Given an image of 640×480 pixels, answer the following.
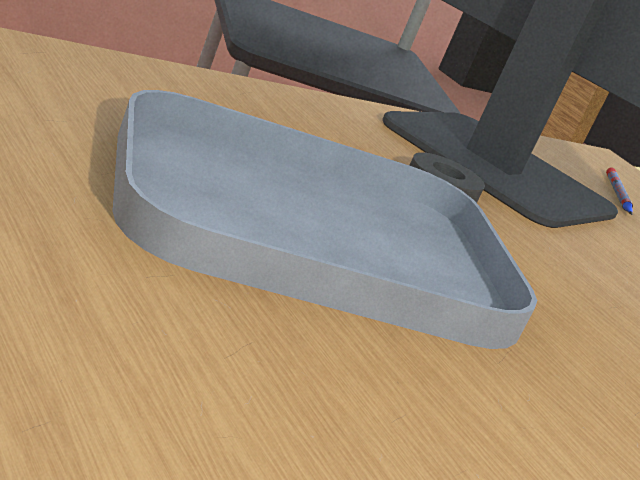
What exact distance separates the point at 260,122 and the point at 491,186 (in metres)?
0.26

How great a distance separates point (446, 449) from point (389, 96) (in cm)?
132.4

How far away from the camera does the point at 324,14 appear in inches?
177.48

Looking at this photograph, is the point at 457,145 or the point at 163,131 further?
the point at 457,145

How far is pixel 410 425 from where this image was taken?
582 millimetres

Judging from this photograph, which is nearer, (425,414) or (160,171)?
(425,414)

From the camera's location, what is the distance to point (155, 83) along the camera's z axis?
926 millimetres

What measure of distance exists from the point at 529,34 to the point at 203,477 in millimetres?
674

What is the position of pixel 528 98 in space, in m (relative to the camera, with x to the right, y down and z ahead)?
(0.200, -0.136, 1.030)

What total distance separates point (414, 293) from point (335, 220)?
5.42 inches

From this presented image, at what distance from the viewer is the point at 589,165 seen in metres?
1.25

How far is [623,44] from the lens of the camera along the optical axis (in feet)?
3.26

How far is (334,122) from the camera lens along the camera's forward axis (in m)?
1.02

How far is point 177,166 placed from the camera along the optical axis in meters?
0.77

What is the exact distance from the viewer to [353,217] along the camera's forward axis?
32.03 inches

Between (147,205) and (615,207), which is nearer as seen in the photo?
(147,205)

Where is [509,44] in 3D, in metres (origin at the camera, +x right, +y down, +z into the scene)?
(0.756, -0.780, 4.276)
